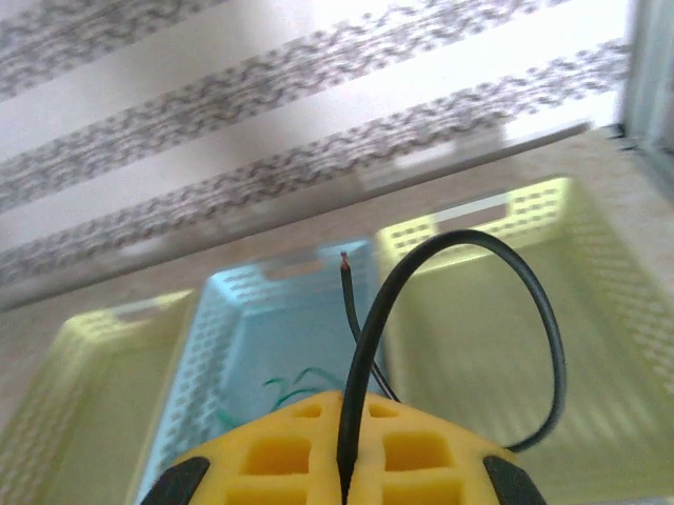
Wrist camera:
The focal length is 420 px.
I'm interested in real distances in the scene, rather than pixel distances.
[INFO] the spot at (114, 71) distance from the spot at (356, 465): 58.3 cm
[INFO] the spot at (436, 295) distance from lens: 46.8 cm
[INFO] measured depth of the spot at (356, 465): 6.3 cm
